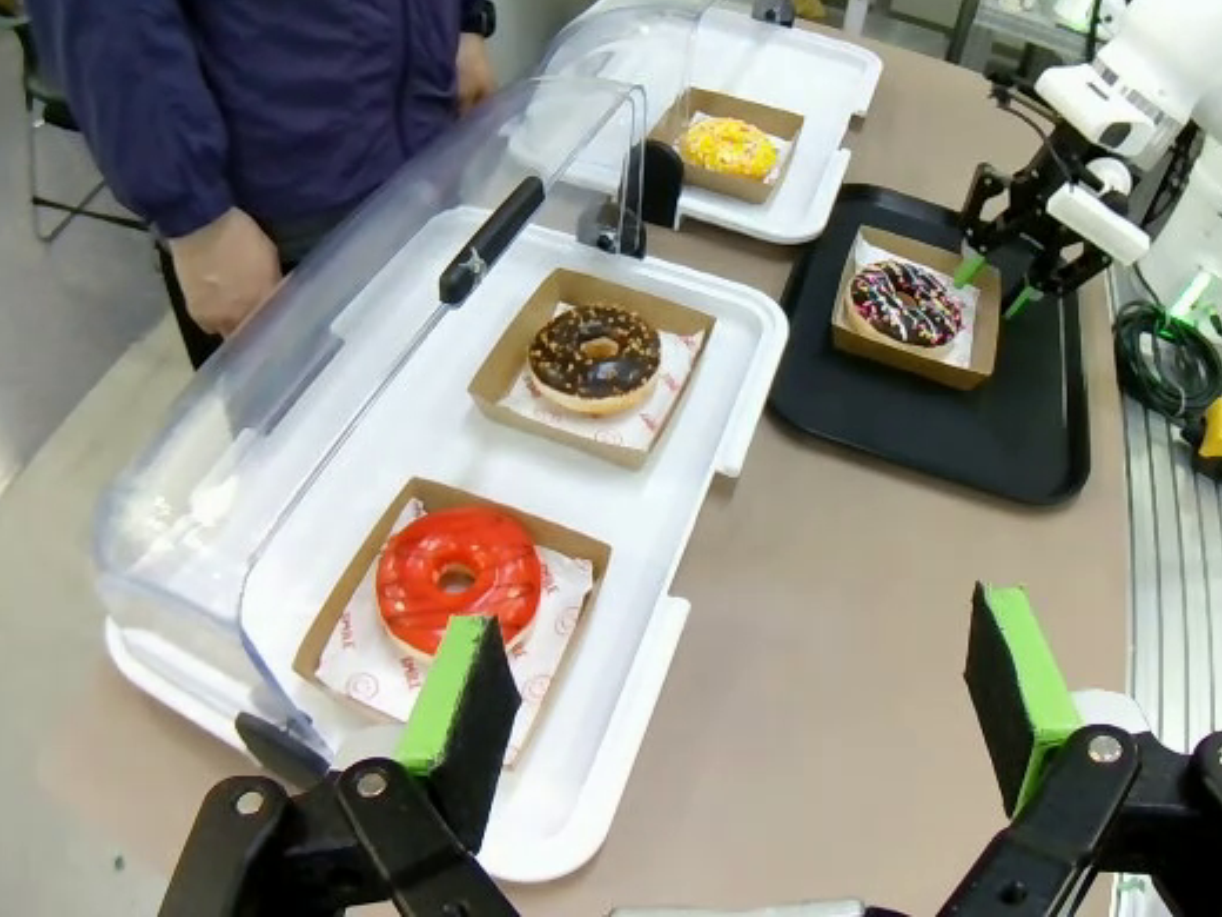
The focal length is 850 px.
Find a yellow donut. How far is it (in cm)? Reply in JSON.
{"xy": [729, 146], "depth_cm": 78.2}
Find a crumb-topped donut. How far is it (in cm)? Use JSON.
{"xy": [896, 299], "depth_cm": 68.0}
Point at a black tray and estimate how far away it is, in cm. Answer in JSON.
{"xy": [1006, 436], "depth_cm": 62.9}
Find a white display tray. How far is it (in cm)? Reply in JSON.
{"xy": [421, 429], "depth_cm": 54.5}
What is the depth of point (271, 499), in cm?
30.0
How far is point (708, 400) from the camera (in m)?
0.60
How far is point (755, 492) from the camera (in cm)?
56.2
